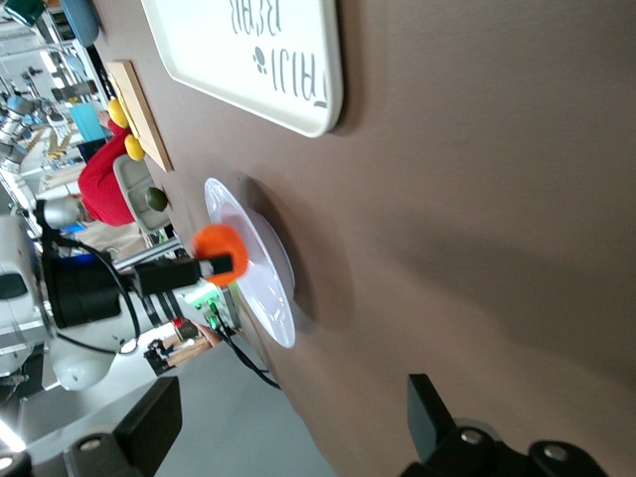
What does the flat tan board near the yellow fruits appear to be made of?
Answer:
Wood
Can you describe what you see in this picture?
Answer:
A sideways view of a brown tabletop with a white tray with lettering, a white dish and a round orange object, next to a robot arm in a cluttered workspace.
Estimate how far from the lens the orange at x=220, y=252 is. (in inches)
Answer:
17.7 in
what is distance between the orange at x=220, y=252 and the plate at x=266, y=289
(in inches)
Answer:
3.5 in
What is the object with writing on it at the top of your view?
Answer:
A white tray
